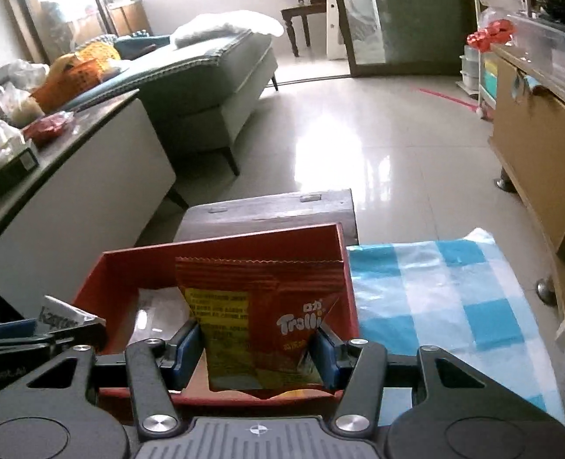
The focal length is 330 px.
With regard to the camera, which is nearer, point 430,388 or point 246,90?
point 430,388

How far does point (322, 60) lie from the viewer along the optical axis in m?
2.008

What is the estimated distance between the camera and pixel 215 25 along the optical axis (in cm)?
102.6

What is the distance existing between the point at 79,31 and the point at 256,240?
7.779ft

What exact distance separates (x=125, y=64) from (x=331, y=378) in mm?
1330

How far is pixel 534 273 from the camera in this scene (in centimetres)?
53.5

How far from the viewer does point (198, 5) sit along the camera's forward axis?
2.414m

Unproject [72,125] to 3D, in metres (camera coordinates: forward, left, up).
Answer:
(0.633, 0.492, 0.259)

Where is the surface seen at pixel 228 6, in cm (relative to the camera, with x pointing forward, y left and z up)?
(240.2, 43.8, 201.2)

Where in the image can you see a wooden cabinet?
(543, 140)

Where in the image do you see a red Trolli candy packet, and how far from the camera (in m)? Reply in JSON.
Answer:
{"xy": [259, 319], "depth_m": 0.115}

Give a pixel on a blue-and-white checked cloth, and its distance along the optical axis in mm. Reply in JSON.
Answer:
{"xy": [443, 288], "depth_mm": 300}

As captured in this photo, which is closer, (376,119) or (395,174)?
(395,174)

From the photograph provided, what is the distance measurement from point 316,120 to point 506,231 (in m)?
0.848

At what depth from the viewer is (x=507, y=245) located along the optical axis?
0.610 m

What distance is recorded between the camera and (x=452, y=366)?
0.075m

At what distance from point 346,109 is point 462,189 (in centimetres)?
67.6

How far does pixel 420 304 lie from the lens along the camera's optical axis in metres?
0.292

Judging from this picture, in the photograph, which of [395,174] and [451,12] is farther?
[451,12]

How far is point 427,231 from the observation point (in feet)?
2.309
